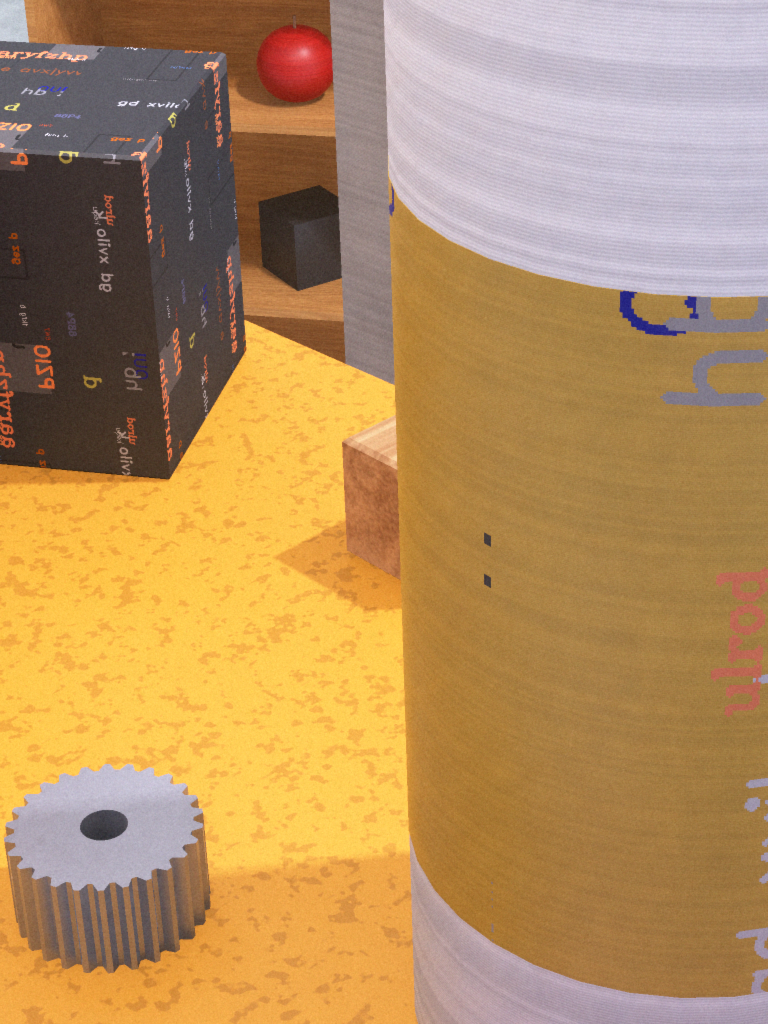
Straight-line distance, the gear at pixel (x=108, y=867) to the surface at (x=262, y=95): 1.461 m.
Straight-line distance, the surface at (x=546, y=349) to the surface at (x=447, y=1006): 0.129 m.
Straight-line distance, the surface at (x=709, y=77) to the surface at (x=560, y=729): 0.099 m.
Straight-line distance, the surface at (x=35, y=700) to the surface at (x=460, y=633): 0.173 m.
